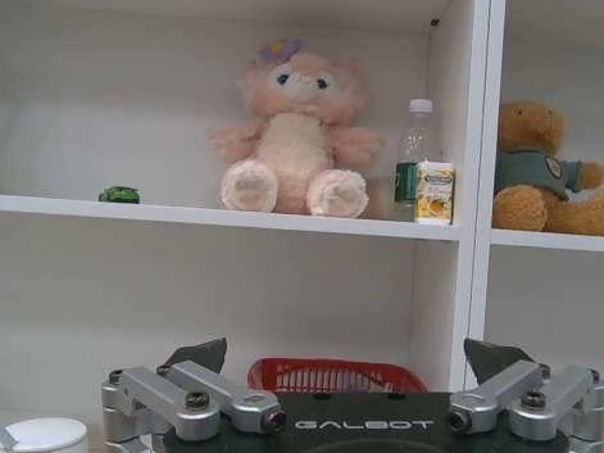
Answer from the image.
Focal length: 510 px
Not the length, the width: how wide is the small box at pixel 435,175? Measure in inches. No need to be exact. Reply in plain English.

The small box at pixel 435,175 is roughly 2 inches across.

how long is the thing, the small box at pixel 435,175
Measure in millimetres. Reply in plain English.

The span of the small box at pixel 435,175 along its longest direction is 78 millimetres.

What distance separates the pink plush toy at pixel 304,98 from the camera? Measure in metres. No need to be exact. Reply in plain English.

The distance between the lens and the pink plush toy at pixel 304,98 is 0.71 metres.

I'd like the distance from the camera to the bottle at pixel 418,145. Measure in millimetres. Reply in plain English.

The range from the camera to the bottle at pixel 418,145 is 705 millimetres.

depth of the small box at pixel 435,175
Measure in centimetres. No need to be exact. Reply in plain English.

The small box at pixel 435,175 has a depth from the camera of 64 centimetres.

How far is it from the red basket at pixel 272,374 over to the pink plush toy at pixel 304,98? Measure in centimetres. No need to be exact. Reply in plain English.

The Euclidean distance from the red basket at pixel 272,374 to the pink plush toy at pixel 304,98 measures 43 centimetres.

